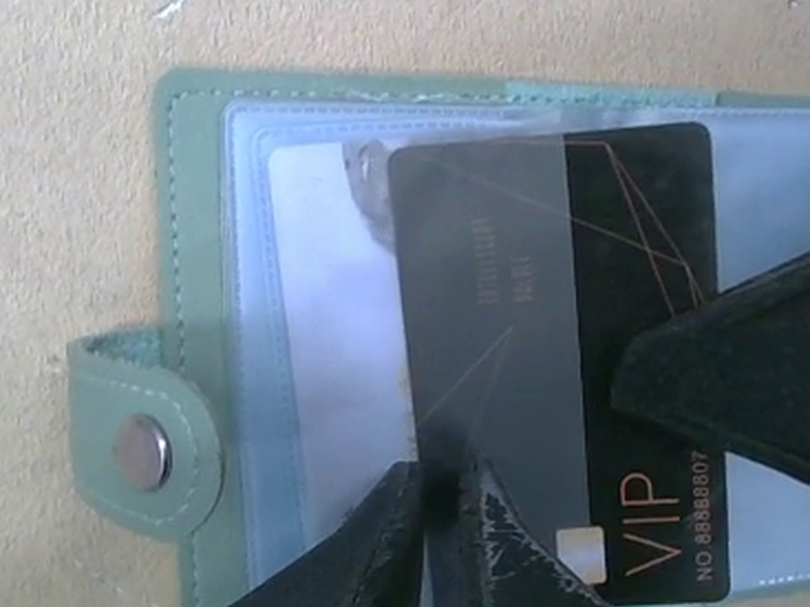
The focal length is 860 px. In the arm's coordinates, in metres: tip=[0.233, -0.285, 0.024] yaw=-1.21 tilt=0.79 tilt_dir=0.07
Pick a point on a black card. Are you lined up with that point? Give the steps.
Black card: pixel (548, 250)
Spot straight below the gripper: (425, 465)
Error right in the image: about 0.018 m
Error up in the image: about 0.039 m
Image right, in the arm's axes = (cos(yaw), sin(yaw)) = (cos(-1.21), sin(-1.21)) = (0.353, -0.936)
Image up, in the arm's axes = (-sin(yaw), cos(yaw)) = (0.936, 0.353)
Move = error right * image right + error up * image up = 0.018 * (0.353, -0.936) + 0.039 * (0.936, 0.353) = (0.043, -0.003) m
Goal = tip + move = (0.233, -0.285) + (0.043, -0.003) = (0.276, -0.288) m
Length of the move = sqrt(0.043^2 + (-0.003)^2) = 0.043 m
Lined up (within 0.02 m)? 0.043 >= 0.02, so no
